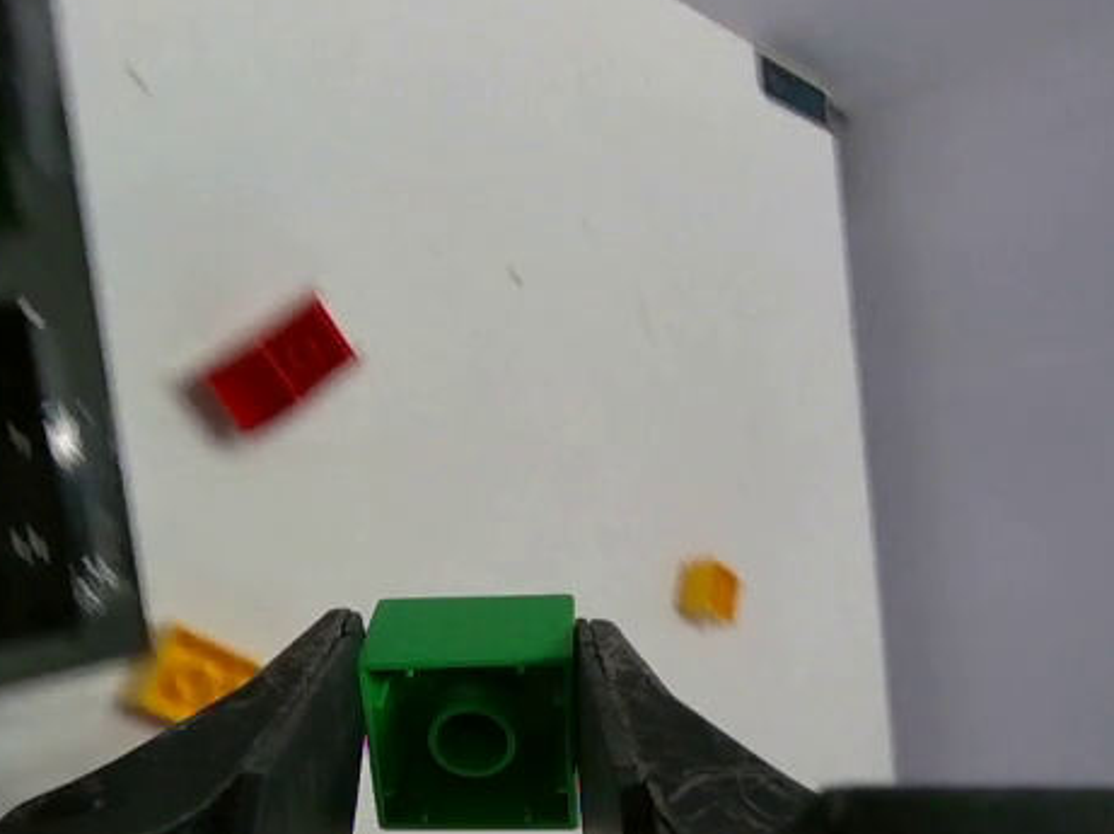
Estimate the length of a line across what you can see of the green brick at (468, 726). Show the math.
Real size ~ 3.6 cm
Edges: (466, 599), (470, 828)
Size in pixels = sqrt((470 - 466)**2 + (828 - 599)**2) = 229 px
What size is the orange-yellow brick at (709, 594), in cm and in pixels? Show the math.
Real size ~ 3.9 cm
Edges: (709, 559), (709, 622)
Size in pixels = 622 - 559 = 63 px
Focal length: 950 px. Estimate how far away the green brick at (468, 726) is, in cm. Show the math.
Distance from the camera = focal length * real size / size in pixels = 950 * 3.6 / 229 = 14.9 cm
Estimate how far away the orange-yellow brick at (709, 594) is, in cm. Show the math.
Distance from the camera = focal length * real size / size in pixels = 950 * 3.9 / 63 = 58.8 cm
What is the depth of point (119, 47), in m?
0.365
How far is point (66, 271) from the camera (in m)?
0.218
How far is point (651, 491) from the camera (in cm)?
57.9
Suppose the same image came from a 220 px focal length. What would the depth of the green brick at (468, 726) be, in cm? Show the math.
Distance from the camera = focal length * real size / size in pixels = 220 * 3.6 / 229 = 3.5 cm
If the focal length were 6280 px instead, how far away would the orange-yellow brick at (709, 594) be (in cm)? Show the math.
Distance from the camera = focal length * real size / size in pixels = 6280 * 3.9 / 63 = 388.8 cm
